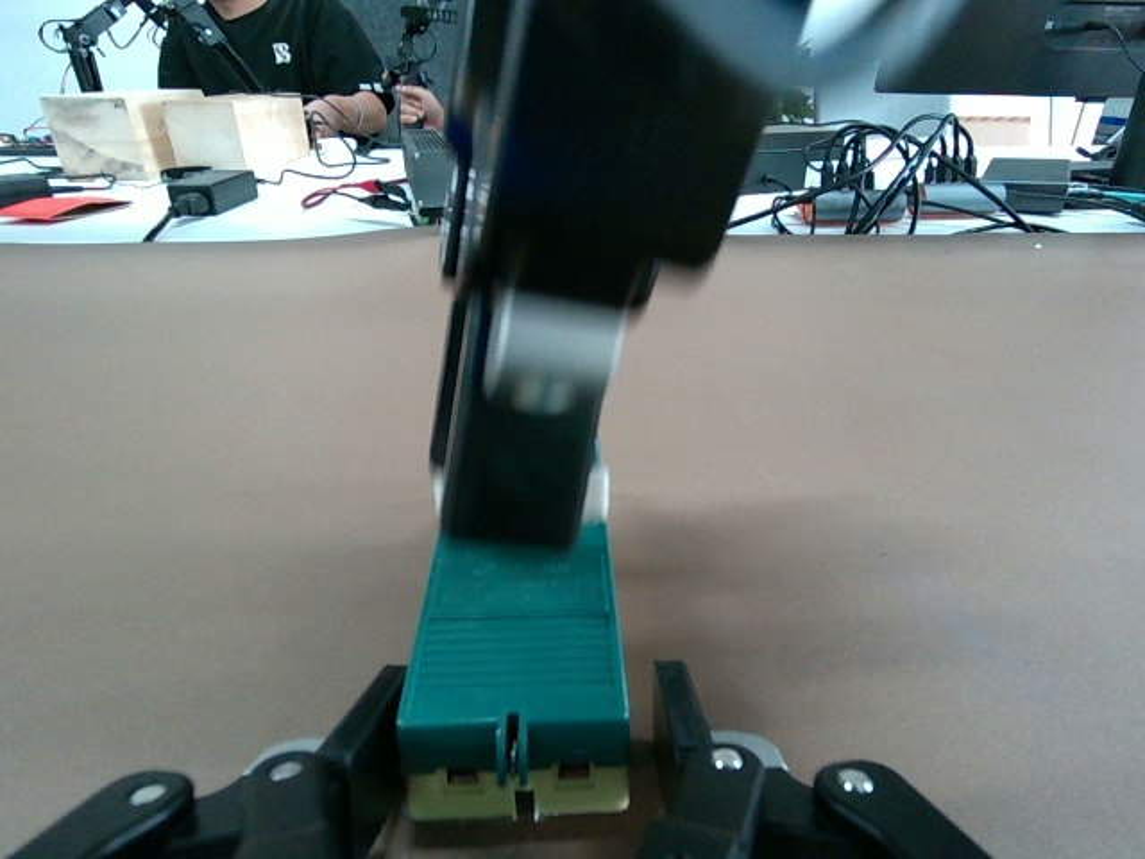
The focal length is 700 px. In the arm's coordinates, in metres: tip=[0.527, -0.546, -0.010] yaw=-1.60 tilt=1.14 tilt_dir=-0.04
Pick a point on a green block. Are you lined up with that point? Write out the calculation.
Green block: pixel (516, 654)
Where the gripper would land if it went straight down: (534, 699)
Error right in the image ≈ -0.003 m
Error up in the image ≈ -0.015 m (measured parallel to the ground, though from here the point appears above the landing spot)
Image right, in the arm's axes = (cos(yaw), sin(yaw)) = (cos(-1.60), sin(-1.60)) = (-0.029, -1.000)
Image up, in the arm's axes = (-sin(yaw), cos(yaw)) = (1.000, -0.029)
Move = error right × image right + error up × image up = -0.003 × (-0.029, -1.000) + (-0.015) × (1.000, -0.029) = (-0.015, 0.003) m
New position = tip + move = (0.527, -0.546) + (-0.015, 0.003) = (0.512, -0.543) m
Length of the move = √((-0.015)² + 0.003²) = 0.015 m
Lined up (within 0.02 m)? 0.015 < 0.02, so yes
